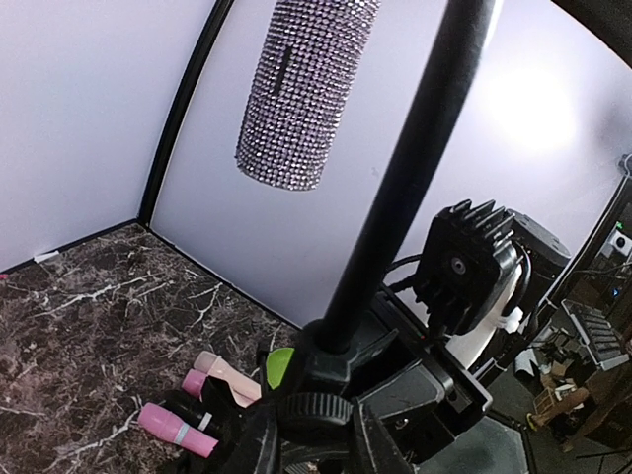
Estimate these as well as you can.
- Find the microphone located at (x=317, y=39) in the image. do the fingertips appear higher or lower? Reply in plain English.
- The fingertips are lower in the image.
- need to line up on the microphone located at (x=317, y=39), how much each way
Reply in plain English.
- The alignment correction needed for the microphone located at (x=317, y=39) in the gripper frame is 0.000 meters to the right and 0.107 meters up.
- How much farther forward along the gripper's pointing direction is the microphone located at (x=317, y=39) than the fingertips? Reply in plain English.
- Measured along the approach axis, the fingertips are short of the microphone located at (x=317, y=39) by 0.052 meters.
